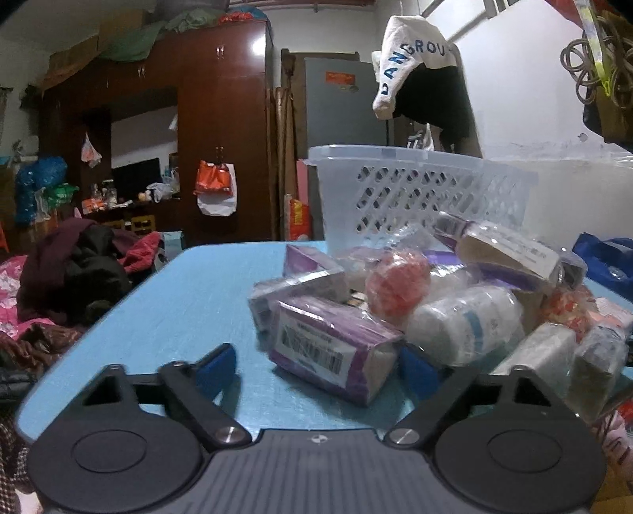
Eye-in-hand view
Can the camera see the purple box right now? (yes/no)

yes

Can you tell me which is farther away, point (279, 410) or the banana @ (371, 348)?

not in view

